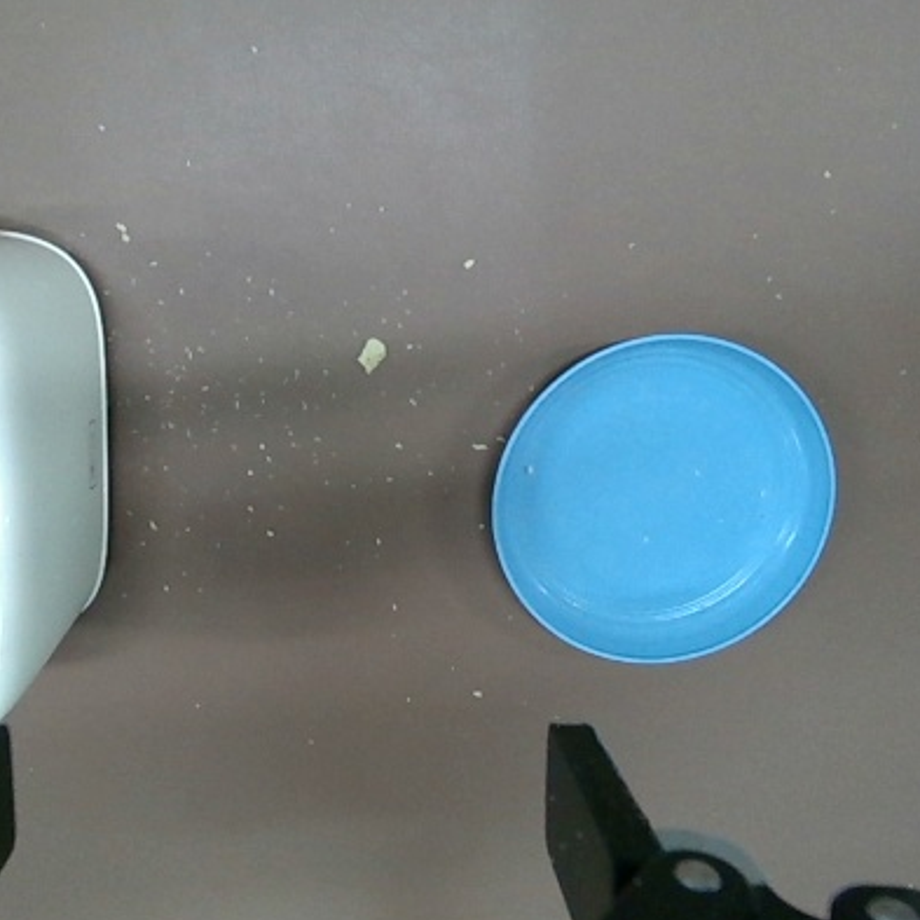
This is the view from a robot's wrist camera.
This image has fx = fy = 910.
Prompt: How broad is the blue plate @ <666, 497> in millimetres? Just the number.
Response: 199

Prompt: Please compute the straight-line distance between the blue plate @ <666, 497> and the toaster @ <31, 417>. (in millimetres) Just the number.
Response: 361

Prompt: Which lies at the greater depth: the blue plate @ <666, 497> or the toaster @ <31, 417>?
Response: blue plate

